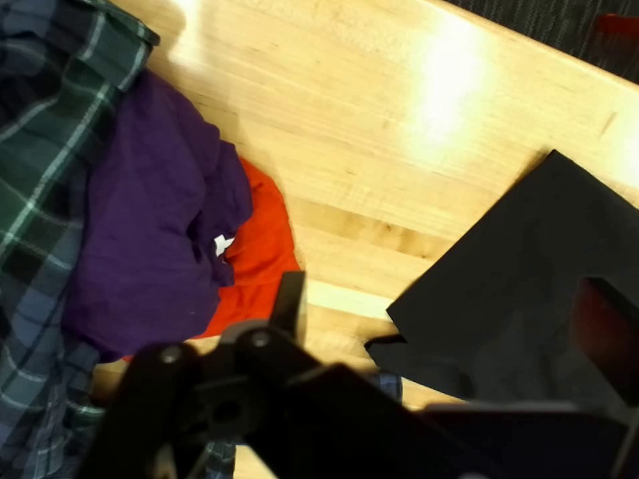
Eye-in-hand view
Between the point at <286, 293> and the point at <406, 337>, the one that lies farther from the camera is the point at <406, 337>.
From the lens, the point at <357, 46> is about 36.6 centimeters away.
Comparing the point at <326, 238> with the point at <4, 150>, the object at greater depth is the point at <326, 238>.
